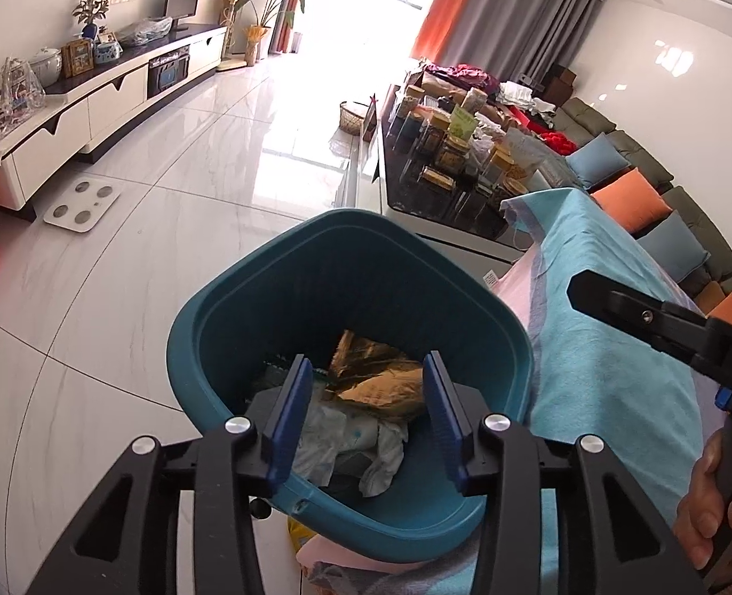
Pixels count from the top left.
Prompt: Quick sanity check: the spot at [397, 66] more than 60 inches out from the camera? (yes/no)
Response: Yes.

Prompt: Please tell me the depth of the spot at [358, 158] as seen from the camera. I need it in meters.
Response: Around 1.673 meters.

